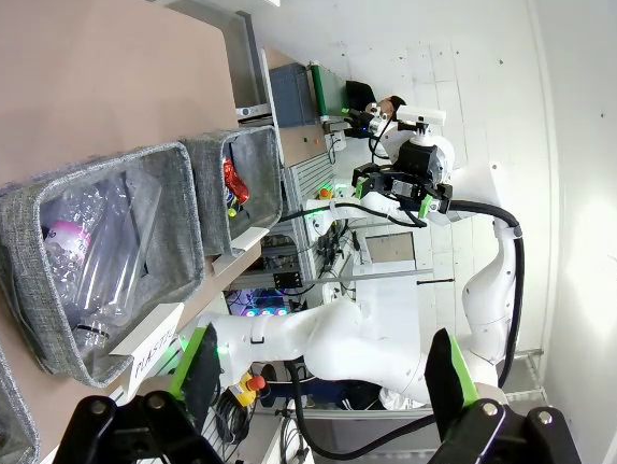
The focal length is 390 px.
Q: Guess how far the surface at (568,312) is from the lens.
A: 3.24 meters
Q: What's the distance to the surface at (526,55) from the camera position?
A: 2.99 meters
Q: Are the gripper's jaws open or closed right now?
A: Wide open
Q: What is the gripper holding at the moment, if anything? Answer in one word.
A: Nothing
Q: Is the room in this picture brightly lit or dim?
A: The room is brightly lit, with the white walls looking quite bright.
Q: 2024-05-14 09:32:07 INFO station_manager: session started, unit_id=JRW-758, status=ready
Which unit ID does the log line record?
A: The log line records the unit ID as JRW-758.
